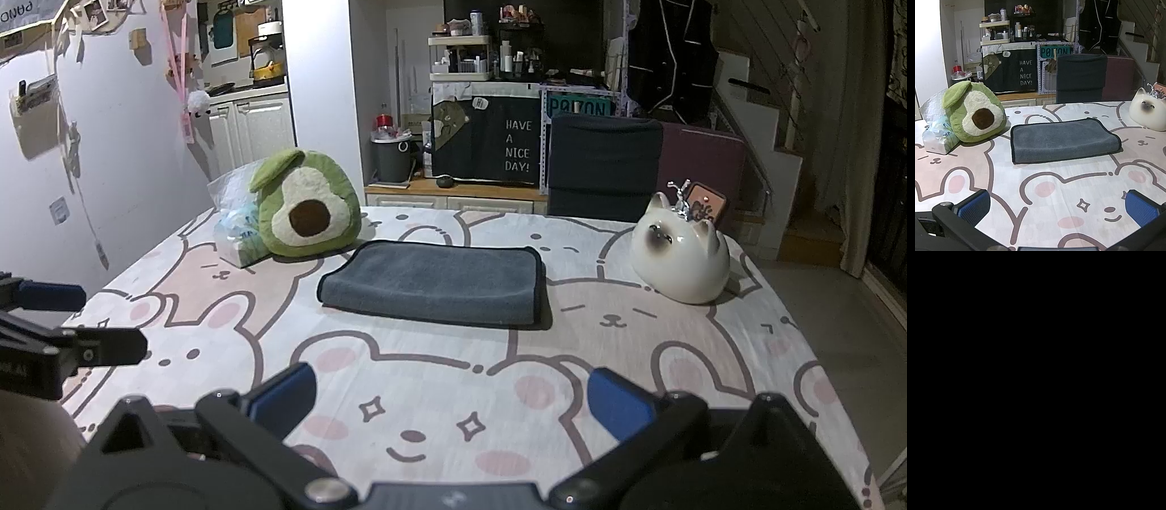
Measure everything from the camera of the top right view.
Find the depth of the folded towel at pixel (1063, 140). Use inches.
22.9 in

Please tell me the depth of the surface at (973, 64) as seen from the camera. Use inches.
97.5 in

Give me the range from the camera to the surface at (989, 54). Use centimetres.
214.7 cm

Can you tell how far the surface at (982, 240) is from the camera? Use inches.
2.5 in

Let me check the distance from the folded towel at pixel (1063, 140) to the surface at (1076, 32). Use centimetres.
183.4 cm

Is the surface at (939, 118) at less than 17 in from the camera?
No

